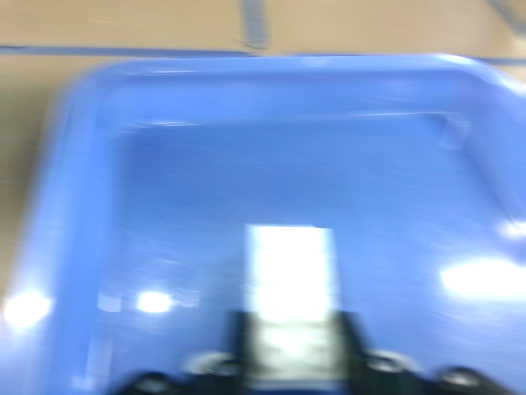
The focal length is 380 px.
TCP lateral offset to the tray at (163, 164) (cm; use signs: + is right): -6.9
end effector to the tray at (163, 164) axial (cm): 6.2
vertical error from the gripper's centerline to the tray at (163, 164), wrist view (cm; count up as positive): 7.2
